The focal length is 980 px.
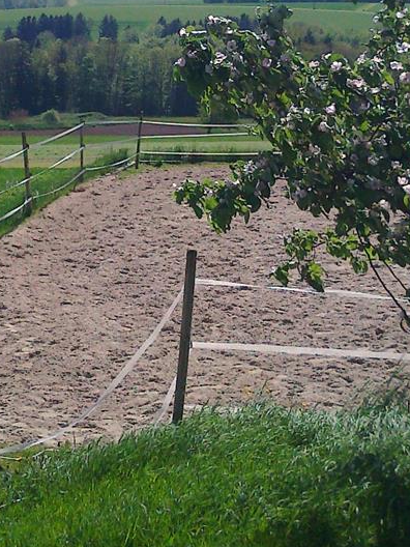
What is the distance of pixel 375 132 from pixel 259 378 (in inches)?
174

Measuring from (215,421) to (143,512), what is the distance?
163 cm

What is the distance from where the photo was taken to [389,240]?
13.9ft

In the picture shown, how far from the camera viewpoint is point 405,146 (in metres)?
4.10

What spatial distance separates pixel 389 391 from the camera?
24.5 feet

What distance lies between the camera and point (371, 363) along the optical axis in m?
8.64

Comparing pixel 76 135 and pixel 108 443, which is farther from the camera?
pixel 76 135

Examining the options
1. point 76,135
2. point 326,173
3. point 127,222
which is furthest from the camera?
point 76,135

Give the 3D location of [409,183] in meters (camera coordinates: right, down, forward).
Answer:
(0.82, -0.37, 4.03)

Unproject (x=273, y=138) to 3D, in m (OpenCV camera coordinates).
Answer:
(0.30, -0.59, 4.31)

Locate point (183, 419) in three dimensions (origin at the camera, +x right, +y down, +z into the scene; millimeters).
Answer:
(-155, 993, 6912)

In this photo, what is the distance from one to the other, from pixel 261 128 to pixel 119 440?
2549 millimetres

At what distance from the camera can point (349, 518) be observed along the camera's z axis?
177 inches

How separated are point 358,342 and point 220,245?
464 cm

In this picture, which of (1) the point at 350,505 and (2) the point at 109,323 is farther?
(2) the point at 109,323

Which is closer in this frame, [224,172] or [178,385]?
[178,385]

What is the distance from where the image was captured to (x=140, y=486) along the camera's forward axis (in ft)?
17.3

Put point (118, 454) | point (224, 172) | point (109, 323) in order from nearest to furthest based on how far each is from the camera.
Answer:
point (118, 454) → point (109, 323) → point (224, 172)

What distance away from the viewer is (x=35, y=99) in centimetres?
6784

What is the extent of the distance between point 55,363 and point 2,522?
3907mm

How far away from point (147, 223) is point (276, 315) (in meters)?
5.12

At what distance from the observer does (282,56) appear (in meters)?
4.34

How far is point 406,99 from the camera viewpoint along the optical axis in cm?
431
